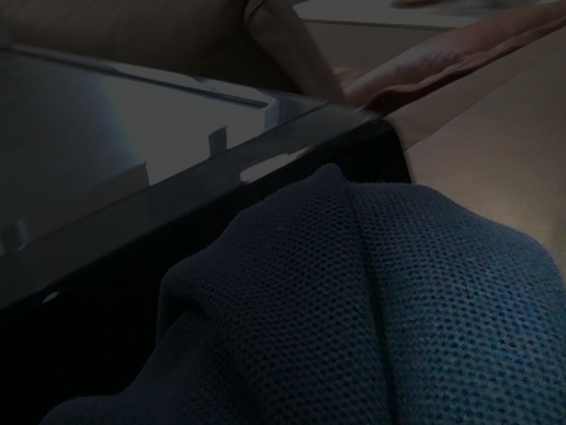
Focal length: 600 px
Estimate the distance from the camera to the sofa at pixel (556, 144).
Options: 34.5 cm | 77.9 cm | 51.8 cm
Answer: 51.8 cm
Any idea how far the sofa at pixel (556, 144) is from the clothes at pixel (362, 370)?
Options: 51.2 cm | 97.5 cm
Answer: 51.2 cm
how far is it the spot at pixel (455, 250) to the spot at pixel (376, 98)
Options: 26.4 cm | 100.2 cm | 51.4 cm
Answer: 100.2 cm
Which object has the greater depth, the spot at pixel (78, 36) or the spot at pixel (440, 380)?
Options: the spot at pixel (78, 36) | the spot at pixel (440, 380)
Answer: the spot at pixel (78, 36)
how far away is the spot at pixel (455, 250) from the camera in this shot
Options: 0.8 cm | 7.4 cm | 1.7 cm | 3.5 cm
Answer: 7.4 cm
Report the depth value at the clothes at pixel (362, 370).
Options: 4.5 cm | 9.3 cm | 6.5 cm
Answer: 6.5 cm
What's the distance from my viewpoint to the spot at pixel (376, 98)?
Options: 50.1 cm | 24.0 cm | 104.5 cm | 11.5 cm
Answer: 104.5 cm
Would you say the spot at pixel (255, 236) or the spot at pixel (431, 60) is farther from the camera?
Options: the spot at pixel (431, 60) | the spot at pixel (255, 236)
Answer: the spot at pixel (431, 60)
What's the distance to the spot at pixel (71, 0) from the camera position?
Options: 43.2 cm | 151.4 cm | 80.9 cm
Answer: 80.9 cm
